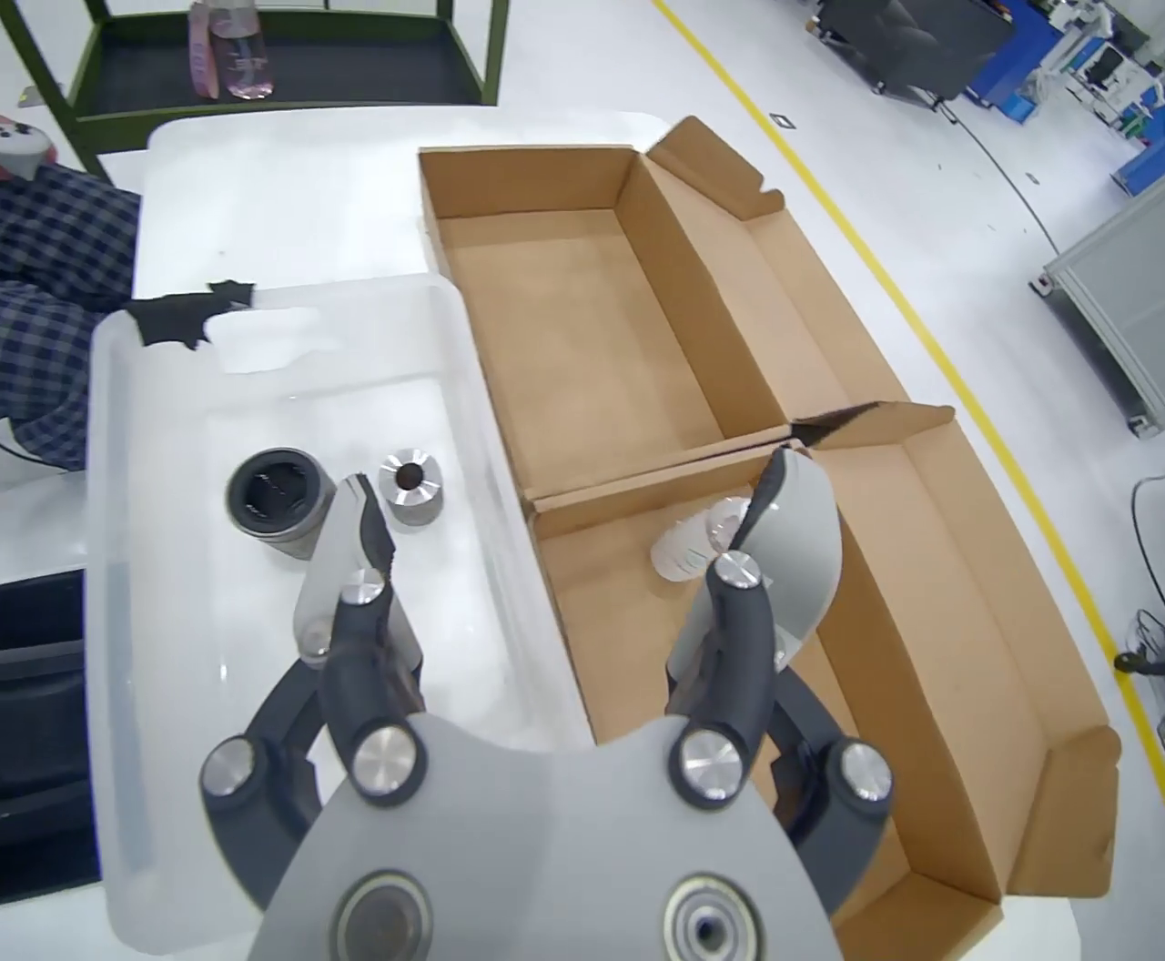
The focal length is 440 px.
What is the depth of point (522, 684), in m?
0.285
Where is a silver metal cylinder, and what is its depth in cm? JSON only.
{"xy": [280, 491], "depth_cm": 26.7}
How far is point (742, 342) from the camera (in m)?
0.349
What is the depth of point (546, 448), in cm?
34.9
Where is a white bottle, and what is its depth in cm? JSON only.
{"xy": [681, 555], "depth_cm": 28.6}
